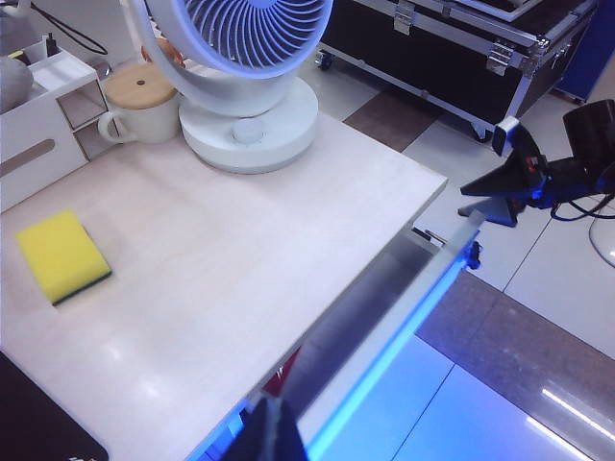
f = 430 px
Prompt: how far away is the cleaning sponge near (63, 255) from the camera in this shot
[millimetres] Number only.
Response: 494

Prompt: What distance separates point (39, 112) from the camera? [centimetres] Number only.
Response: 53.8

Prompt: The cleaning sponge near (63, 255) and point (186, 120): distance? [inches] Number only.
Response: 9.6

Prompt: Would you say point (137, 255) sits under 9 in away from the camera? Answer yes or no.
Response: No

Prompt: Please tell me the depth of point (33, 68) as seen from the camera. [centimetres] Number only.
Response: 56.4

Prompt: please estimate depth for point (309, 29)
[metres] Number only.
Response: 0.519

